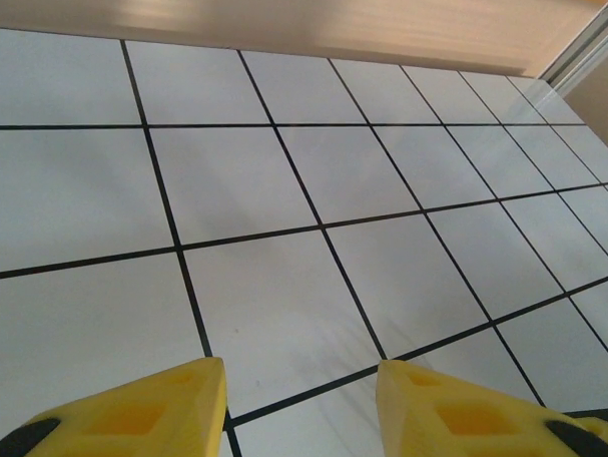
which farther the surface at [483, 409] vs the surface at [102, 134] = The surface at [102, 134]
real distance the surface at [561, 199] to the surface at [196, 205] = 0.38 m
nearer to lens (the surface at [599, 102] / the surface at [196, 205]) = The surface at [196, 205]
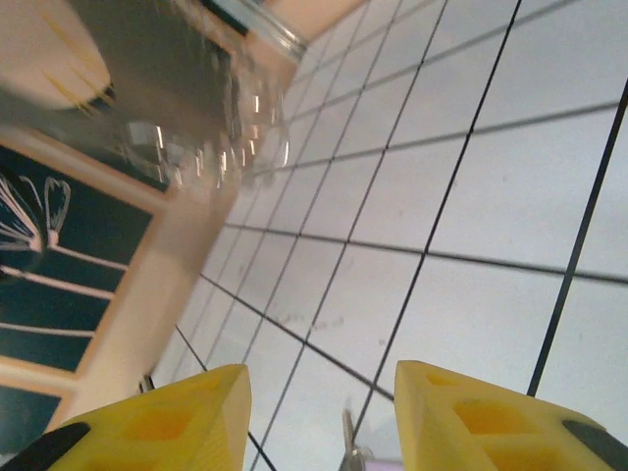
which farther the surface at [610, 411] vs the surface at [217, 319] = The surface at [217, 319]
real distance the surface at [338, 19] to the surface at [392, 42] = 0.28 m
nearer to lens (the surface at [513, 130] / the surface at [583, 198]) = The surface at [583, 198]
